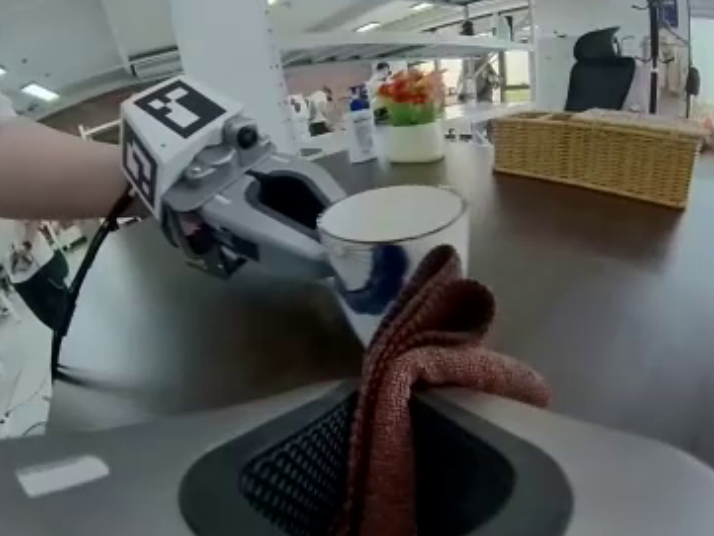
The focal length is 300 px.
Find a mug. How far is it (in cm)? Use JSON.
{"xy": [378, 226], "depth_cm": 15.8}
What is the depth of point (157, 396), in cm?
16.0
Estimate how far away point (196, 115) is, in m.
0.179
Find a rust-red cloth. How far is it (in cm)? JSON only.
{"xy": [426, 341], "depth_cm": 10.1}
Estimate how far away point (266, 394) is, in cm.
16.4
